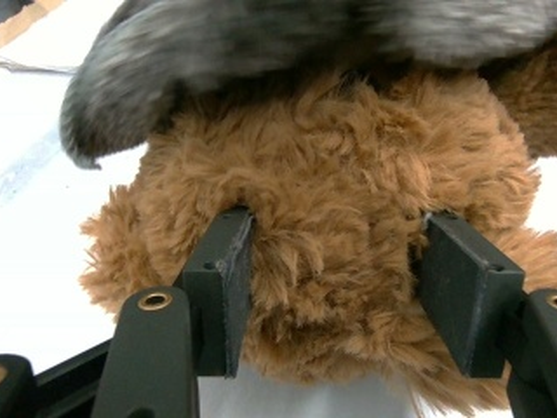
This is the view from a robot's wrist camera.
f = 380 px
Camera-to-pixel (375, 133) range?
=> From where the picture was taken, pixel (375, 133) is about 90 mm away.
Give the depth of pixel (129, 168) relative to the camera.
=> In this image, the depth of pixel (129, 168) is roughly 251 mm.
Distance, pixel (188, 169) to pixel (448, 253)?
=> The segment joining pixel (188, 169) and pixel (448, 253) has a length of 64 mm.
